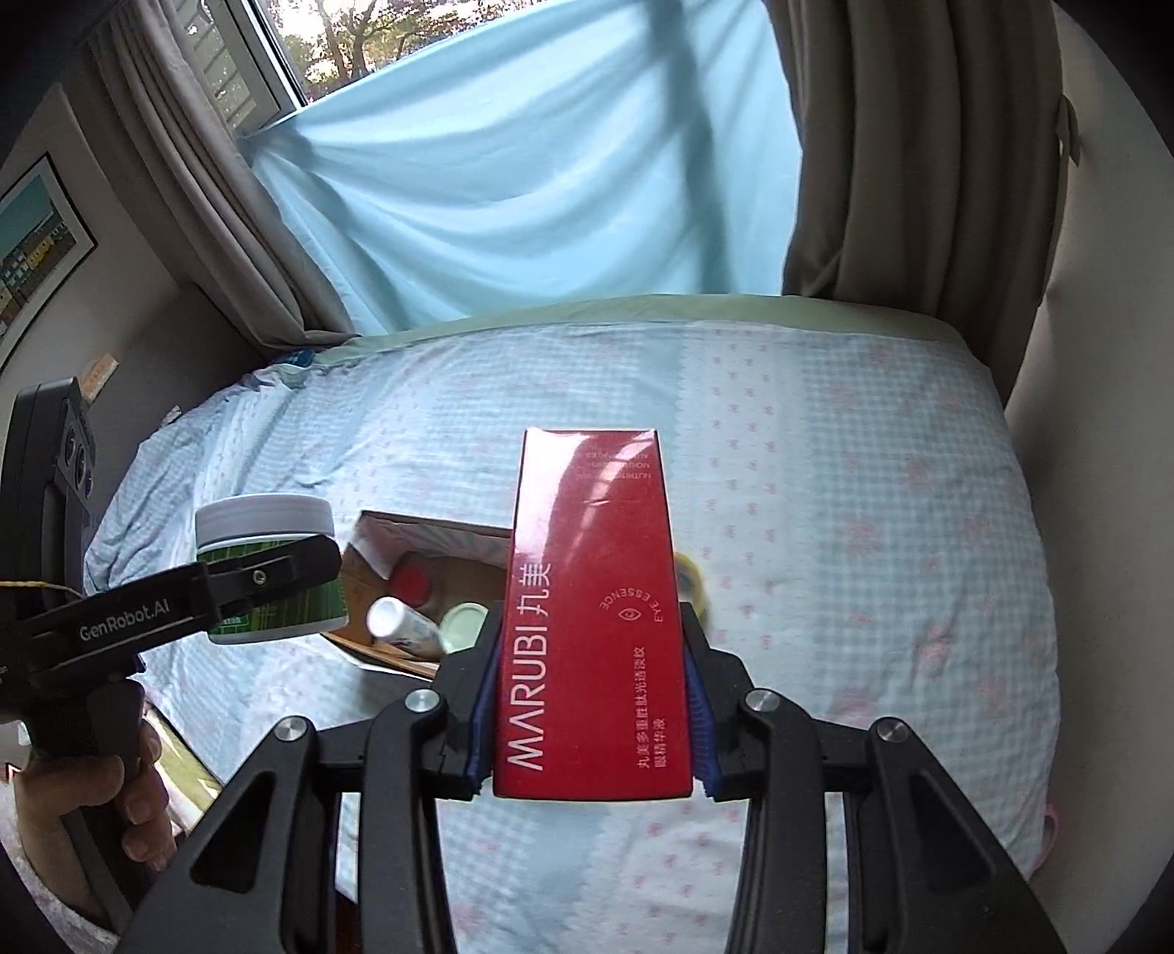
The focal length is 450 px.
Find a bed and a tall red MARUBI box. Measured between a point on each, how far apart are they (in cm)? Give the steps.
Bed: pixel (844, 514), depth ≈ 46.3 cm
Tall red MARUBI box: pixel (595, 610), depth ≈ 9.7 cm
Offset in the image plane ≈ 29.7 cm
Depth offset = 46.3 − 9.7 = 36.6 cm
Straight-line distance = √(offset in the image plane² + depth offset²) = √(29.7² + 36.6²) = 47.1 cm
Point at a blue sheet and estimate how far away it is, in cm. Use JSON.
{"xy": [551, 184], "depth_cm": 78.2}
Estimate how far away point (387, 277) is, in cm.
108.7
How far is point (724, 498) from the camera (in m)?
0.521
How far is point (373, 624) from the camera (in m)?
0.441
